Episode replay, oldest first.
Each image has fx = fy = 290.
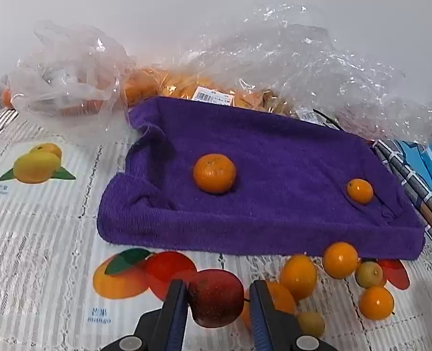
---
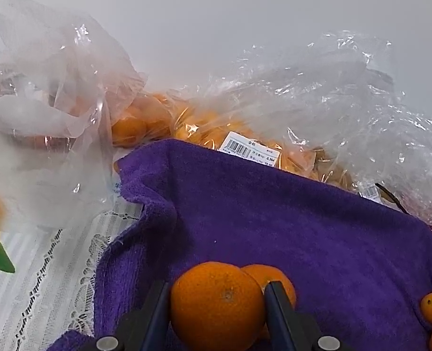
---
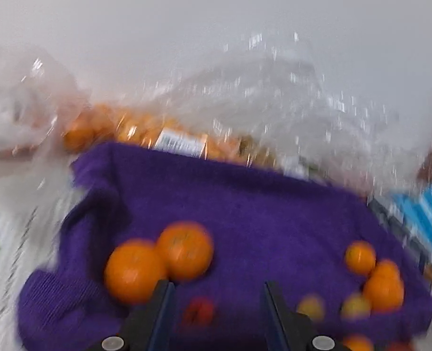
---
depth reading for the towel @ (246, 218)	299 mm
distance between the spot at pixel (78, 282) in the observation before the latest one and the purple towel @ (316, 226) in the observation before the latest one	210 mm
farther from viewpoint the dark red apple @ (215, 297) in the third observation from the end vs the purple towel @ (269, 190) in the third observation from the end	The purple towel
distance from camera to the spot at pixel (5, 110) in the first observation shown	346 mm
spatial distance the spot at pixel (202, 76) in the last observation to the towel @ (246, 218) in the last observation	225 mm
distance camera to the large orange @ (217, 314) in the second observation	96 mm
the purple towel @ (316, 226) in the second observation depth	261 mm
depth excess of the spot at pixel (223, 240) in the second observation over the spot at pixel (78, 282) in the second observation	63 mm
